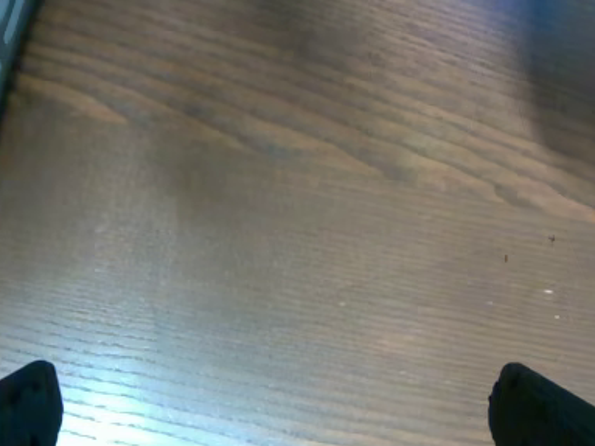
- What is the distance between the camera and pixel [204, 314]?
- 30 centimeters
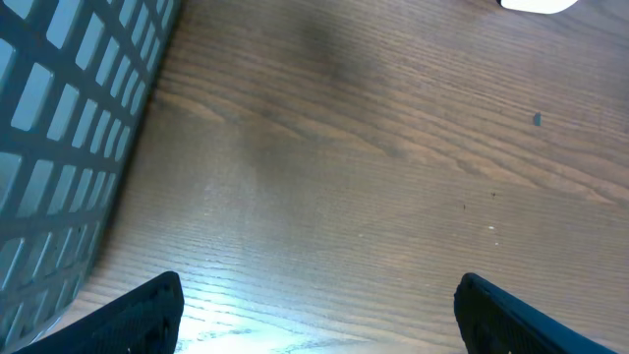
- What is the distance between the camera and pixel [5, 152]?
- 12 centimeters
